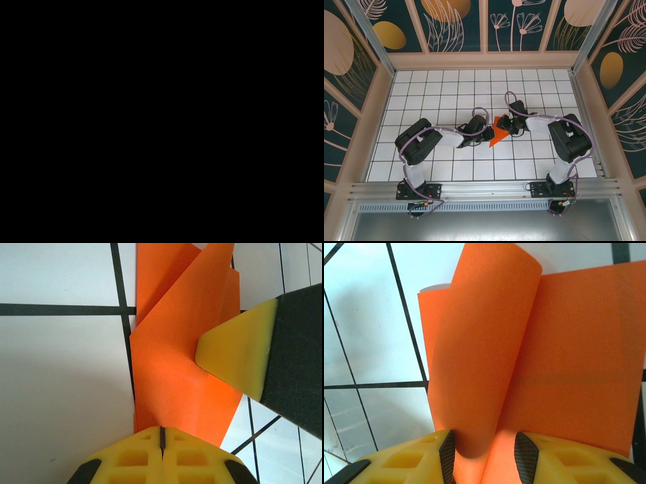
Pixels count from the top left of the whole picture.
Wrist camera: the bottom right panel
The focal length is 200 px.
Q: Could you tell me how far to the left or right the paper seen at [480, 353] is from the fingers in mm?
A: Left 4 mm.
Q: I want to know how far the paper seen at [480, 353] is from the camera.
[A] 72 mm [B] 47 mm
A: [A]
